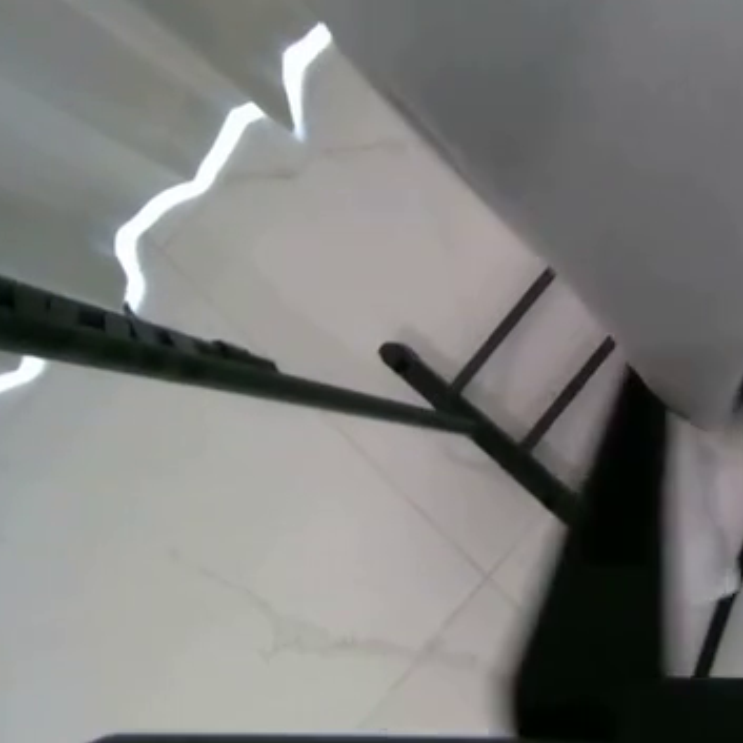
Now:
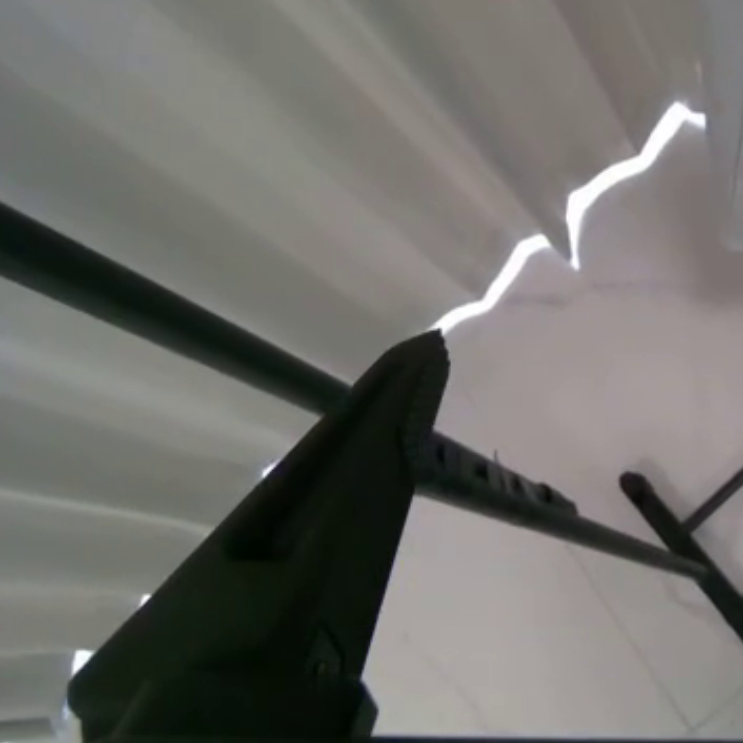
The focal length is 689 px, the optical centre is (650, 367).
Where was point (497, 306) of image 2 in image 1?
[215, 185]
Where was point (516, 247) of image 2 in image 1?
[226, 119]
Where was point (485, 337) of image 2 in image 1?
[209, 220]
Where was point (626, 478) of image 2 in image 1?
[386, 349]
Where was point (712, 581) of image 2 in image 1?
[484, 434]
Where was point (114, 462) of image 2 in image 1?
out of view
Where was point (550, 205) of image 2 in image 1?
[258, 67]
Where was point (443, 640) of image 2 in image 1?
[217, 548]
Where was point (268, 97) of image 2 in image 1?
out of view
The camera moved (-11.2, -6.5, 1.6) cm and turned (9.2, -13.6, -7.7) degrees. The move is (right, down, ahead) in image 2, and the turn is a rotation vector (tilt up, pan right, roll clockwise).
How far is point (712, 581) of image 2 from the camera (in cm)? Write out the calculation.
In image 1: (484, 434)
Lens distortion: small
Corrected for the turn = (484, 434) rotated by (-9.2, 13.6, 7.7) degrees = (634, 533)
Disparity in x = 634 − 712 = -78 px
Pixels from centre = 634 − 650 = -16 px
Depth = (focal length × move right − pixels from centre × move ahead) ÷ disparity = (689 × (-11.2) − (-16) × 1.6) ÷ (-78) = (-7716.8 − (-25.6)) ÷ (-78) = -7691.2 ÷ (-78) = 98.6 cm
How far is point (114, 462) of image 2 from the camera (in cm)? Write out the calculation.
In image 1: out of view, so can't triangulate
Estimated depth ≈ 106.0 cm
